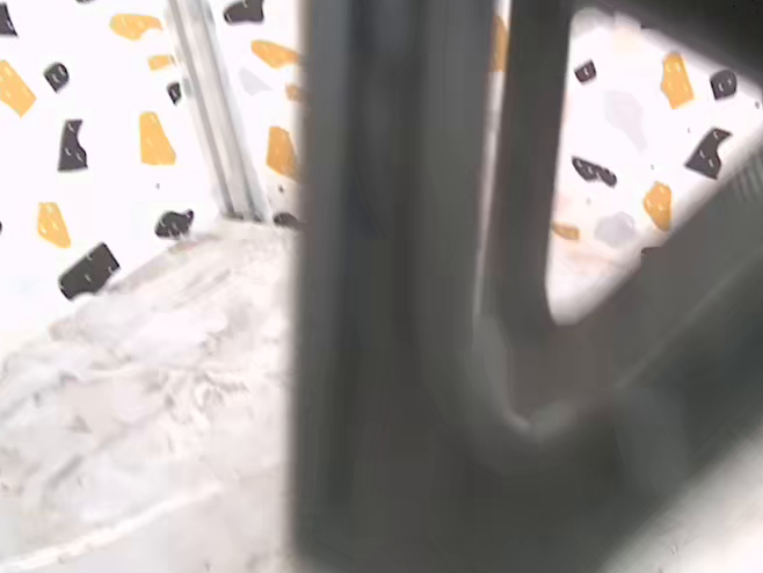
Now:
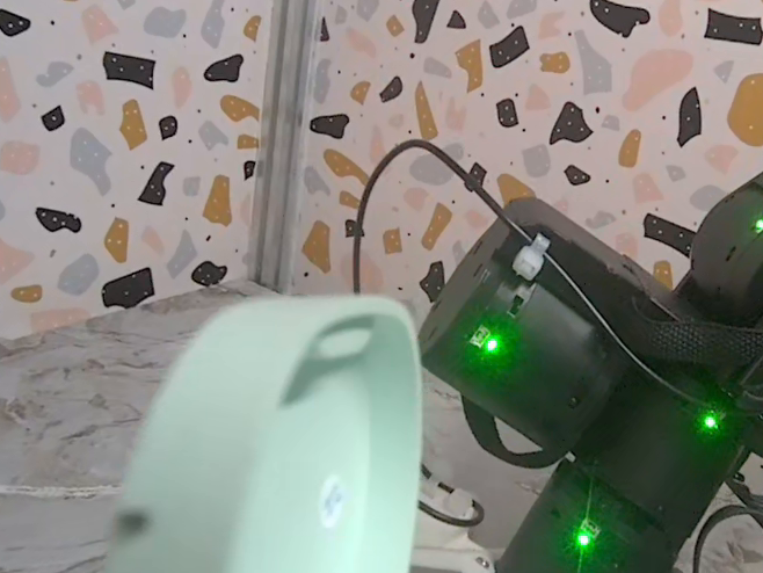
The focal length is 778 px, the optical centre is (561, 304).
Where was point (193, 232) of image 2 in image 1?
[137, 185]
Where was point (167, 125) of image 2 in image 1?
[55, 75]
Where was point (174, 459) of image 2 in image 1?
moved
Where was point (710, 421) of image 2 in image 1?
moved
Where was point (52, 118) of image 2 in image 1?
out of view
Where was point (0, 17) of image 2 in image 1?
out of view
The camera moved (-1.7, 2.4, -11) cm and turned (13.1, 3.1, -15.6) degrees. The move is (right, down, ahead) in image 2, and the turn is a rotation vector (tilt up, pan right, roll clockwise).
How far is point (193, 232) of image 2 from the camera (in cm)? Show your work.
Match in image 1: (137, 185)
Lens distortion: small
Corrected for the turn = (137, 185) rotated by (-13.1, -3.1, 15.6) degrees = (117, 245)
Shift in x = 117 - 193 = -76 px
Pixels from centre = 117 - 561 = -444 px
Depth = (focal length * move right - pixels from centre * move ahead) / shift = (778 * (-1.7) - (-444) * (-11)) / (-76) = (-1322.6 - 4884) / (-76) = -6206.6 / (-76) = 81.7 cm
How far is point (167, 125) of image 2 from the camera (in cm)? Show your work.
Match in image 1: (55, 75)
Lens distortion: small, but non-square pixels can throw off triangulation
Depth by eye ~ 73.3 cm
